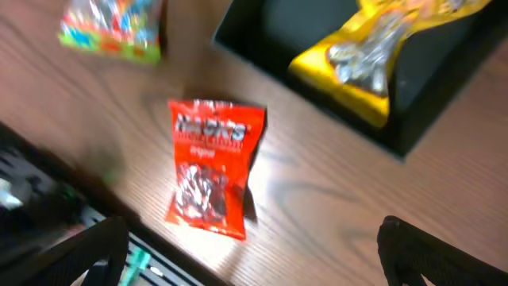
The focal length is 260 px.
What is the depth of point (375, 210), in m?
0.30
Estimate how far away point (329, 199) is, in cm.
30.7
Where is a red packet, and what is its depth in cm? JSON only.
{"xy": [217, 126], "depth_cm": 30.5}
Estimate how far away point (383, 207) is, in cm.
29.5
